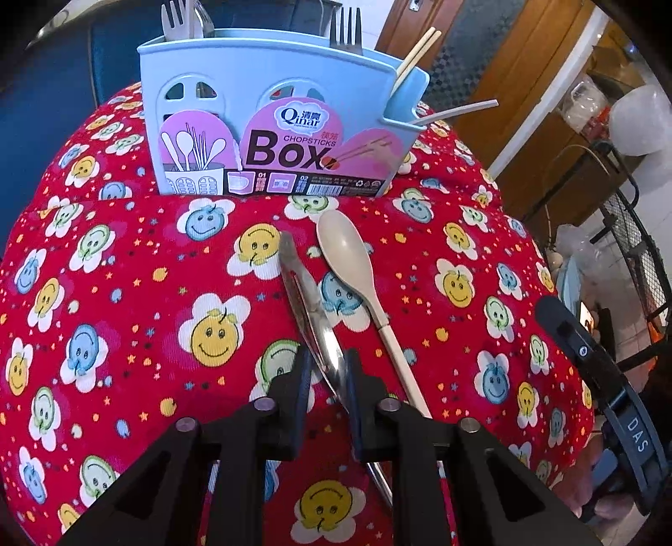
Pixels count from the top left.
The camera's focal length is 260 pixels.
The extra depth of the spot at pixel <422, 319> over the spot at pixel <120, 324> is 5 centimeters.
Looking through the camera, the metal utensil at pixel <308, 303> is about 13 centimeters away.
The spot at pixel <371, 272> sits 15 centimeters from the camera.
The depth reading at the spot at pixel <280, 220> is 16 centimeters.
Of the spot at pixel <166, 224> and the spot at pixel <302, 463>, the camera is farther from the spot at pixel <166, 224>.
